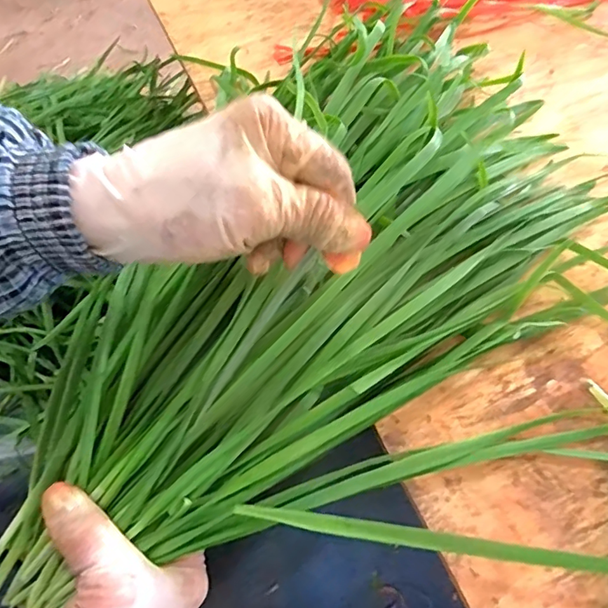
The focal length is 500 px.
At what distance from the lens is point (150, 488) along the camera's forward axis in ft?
0.83

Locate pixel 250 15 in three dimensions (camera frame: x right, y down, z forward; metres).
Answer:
(-0.048, -0.258, 0.424)

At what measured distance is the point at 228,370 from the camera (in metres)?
0.27

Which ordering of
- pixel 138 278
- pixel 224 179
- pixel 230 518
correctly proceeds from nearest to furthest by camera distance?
pixel 224 179, pixel 230 518, pixel 138 278

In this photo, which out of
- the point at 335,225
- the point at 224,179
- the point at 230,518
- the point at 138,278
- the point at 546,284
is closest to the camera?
the point at 224,179

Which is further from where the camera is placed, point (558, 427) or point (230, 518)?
point (558, 427)

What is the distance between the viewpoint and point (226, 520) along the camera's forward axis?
0.838 feet

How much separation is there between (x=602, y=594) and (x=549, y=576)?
0.03m

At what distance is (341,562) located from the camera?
34.3 centimetres

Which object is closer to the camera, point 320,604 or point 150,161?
point 150,161

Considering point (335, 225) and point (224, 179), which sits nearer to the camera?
point (224, 179)

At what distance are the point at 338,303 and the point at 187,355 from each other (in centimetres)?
8.6

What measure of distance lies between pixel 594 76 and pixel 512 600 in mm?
386

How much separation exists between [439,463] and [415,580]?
132 millimetres

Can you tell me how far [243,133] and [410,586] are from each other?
32.3cm

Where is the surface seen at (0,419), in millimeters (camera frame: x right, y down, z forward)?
(-278, 103, 476)

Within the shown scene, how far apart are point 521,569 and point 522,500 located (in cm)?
3.2

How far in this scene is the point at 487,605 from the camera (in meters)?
0.27

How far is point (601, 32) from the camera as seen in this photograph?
42.1 centimetres

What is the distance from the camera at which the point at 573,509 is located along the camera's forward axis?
0.930 ft

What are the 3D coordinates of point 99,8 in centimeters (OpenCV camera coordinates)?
(-48.8, -70.4, 112.7)

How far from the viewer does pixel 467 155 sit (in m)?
0.31

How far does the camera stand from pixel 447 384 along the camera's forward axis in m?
0.31
